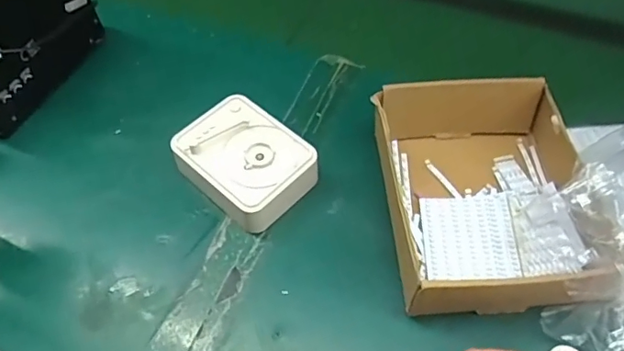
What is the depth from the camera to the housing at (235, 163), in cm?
53.4
